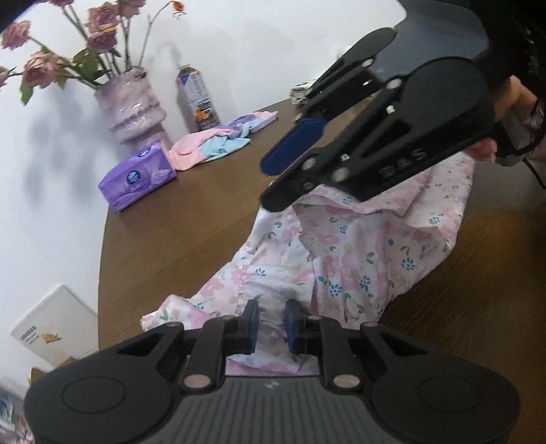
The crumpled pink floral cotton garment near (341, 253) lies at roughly 16.3 cm from the camera.
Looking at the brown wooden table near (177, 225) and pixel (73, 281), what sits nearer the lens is the brown wooden table near (177, 225).
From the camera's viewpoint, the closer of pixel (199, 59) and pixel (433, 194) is pixel (433, 194).
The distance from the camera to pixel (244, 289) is 17.3 cm.
